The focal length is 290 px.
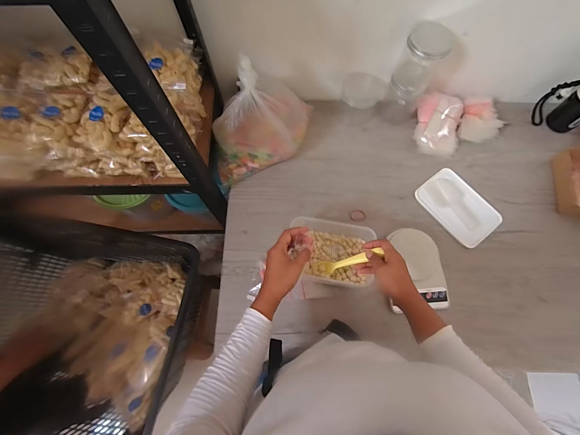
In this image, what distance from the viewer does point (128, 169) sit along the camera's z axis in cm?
60.7

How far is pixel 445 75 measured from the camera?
73.8 centimetres

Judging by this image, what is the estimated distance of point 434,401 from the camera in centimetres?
23.9

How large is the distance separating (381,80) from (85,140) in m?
0.66

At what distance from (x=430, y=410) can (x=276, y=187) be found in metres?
0.59

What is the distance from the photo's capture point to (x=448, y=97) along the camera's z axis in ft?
2.48

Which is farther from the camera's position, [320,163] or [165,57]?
[320,163]

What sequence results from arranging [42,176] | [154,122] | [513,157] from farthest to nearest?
1. [513,157]
2. [42,176]
3. [154,122]

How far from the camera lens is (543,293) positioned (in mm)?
648

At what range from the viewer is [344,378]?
0.922ft

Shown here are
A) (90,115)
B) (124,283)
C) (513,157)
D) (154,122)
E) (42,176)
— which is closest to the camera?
(154,122)

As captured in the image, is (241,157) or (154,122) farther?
(241,157)

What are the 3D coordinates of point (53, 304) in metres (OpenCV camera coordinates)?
(-0.715, 0.261, 0.884)

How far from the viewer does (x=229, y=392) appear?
0.40m

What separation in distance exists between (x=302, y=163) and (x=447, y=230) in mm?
393

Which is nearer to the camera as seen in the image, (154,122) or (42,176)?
(154,122)

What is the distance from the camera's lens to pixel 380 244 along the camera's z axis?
552 mm

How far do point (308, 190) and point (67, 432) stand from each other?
71.3 centimetres

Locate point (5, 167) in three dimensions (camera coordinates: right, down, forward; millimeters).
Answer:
(-584, -104, 602)

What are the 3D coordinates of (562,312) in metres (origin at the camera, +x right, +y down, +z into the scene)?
(0.592, 0.206, 0.636)

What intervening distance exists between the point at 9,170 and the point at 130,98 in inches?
17.12

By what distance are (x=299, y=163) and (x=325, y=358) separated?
1.677 ft

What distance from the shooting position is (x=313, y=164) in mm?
766
